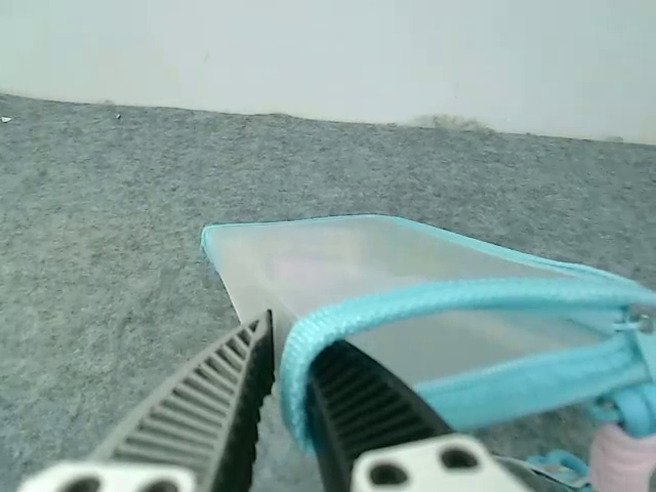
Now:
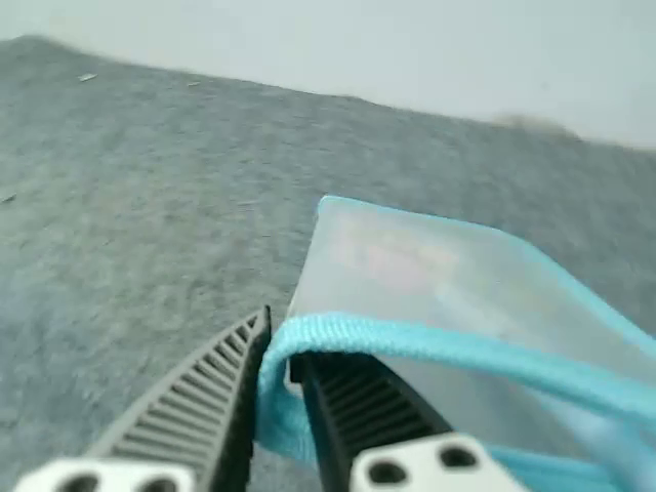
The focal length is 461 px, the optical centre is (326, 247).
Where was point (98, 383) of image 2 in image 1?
[29, 439]
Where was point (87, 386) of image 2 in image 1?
[17, 444]
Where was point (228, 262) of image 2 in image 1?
[158, 295]
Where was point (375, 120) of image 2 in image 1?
[302, 134]
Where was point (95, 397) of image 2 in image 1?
[26, 454]
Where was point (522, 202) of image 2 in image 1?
[445, 199]
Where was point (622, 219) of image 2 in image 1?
[539, 205]
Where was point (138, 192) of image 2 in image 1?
[63, 233]
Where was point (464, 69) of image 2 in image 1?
[380, 76]
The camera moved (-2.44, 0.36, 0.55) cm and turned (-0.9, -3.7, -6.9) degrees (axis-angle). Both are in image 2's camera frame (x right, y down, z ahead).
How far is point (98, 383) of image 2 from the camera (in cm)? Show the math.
In image 1: (29, 439)
Lens distortion: small
With the camera's turn undone = (29, 439) rotated by (0.9, 3.7, 6.9) degrees = (52, 390)
Disparity in x = 52 - 98 = -46 px
Pixels from centre = 52 - 326 = -274 px
Depth = (focal length · move right - pixels from centre · move ahead) / disparity = (461 · (-2.44) - (-274) · 0.55) / (-46) = (-1124.84 - (-150.7)) / (-46) = -974.14 / (-46) = 21.2 cm
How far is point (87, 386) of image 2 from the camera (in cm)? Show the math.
In image 1: (17, 444)
Lens distortion: small
With the camera's turn undone = (17, 444) rotated by (0.9, 3.7, 6.9) degrees = (40, 393)
Disparity in x = 40 - 87 = -47 px
Pixels from centre = 40 - 326 = -286 px
Depth = (focal length · move right - pixels from centre · move ahead) / disparity = (461 · (-2.44) - (-286) · 0.55) / (-47) = (-1124.84 - (-157.3)) / (-47) = -967.54 / (-47) = 20.6 cm
